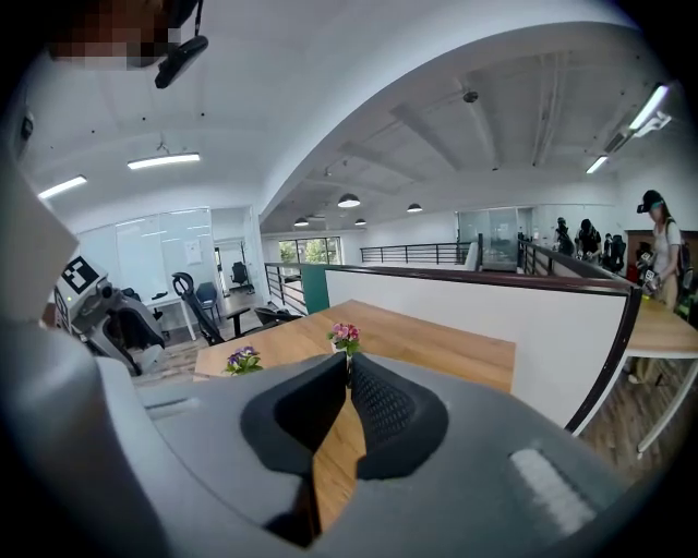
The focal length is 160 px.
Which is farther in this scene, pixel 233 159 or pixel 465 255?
pixel 465 255

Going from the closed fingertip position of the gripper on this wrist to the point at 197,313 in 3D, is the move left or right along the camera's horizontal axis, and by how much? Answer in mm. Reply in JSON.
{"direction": "left", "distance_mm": 903}

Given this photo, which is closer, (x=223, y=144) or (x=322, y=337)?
(x=322, y=337)

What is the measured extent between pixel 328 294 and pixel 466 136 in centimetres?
437.2

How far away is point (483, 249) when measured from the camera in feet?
13.841

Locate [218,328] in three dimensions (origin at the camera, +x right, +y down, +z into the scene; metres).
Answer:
(-2.447, 1.040, 2.525)

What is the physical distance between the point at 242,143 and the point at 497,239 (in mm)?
6789

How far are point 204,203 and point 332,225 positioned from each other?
439.9 cm

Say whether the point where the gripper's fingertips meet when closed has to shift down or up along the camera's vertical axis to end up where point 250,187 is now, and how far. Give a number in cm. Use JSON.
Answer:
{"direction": "up", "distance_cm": 189.9}

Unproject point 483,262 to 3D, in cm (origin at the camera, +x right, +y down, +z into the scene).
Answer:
(413.1, -33.9, 426.6)

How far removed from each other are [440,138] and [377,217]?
12.396ft

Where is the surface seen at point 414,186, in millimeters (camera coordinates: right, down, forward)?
(2333, -3084, 5282)

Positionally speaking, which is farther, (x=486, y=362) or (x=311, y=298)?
(x=311, y=298)

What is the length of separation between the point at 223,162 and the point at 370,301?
13.121 ft

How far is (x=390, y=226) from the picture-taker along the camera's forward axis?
248.48 inches

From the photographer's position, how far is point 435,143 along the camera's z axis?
299.7 centimetres

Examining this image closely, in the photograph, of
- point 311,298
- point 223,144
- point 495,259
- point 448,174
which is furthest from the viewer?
point 448,174

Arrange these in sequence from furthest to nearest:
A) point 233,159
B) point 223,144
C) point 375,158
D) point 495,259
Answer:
point 495,259
point 375,158
point 233,159
point 223,144

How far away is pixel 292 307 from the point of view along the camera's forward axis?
2750 mm

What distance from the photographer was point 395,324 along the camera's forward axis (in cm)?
77.8

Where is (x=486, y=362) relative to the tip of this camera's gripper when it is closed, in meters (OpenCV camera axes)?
(0.465, 0.245, 0.309)

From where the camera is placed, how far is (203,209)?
2.592m

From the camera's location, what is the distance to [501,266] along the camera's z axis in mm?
3845

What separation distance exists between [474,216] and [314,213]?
549.8 cm

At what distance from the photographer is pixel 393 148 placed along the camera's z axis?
10.853 ft

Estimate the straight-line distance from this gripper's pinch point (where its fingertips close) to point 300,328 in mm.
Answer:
790

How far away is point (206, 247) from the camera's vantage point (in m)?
2.742
